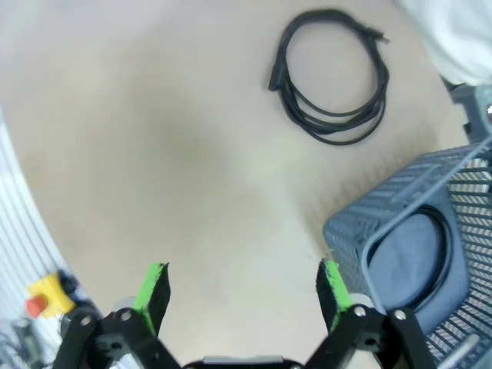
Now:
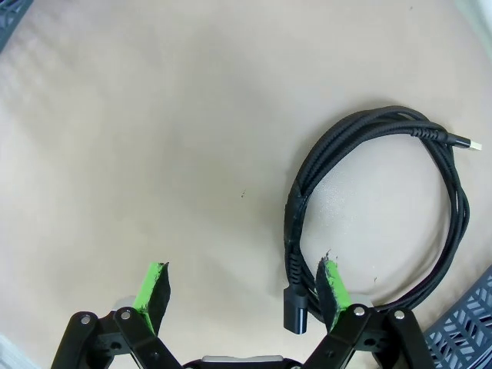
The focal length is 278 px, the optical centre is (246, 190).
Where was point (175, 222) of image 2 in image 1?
[222, 28]
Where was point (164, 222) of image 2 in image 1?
[216, 27]
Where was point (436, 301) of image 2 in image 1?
[377, 155]
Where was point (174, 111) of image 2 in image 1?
out of view
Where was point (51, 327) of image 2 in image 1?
[75, 95]
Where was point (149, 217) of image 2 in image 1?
[209, 23]
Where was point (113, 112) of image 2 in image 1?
out of view
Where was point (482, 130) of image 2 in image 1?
[400, 50]
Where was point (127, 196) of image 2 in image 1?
[202, 11]
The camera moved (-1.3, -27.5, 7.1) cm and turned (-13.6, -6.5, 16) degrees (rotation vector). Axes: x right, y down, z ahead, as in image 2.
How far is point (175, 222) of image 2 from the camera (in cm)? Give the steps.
Same point in image 1: (222, 28)
Lens distortion: too large to triangulate
Depth by eye ~ 18.2 cm
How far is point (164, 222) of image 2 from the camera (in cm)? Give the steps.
Same point in image 1: (216, 27)
Lens distortion: too large to triangulate
Depth by eye ~ 18.2 cm
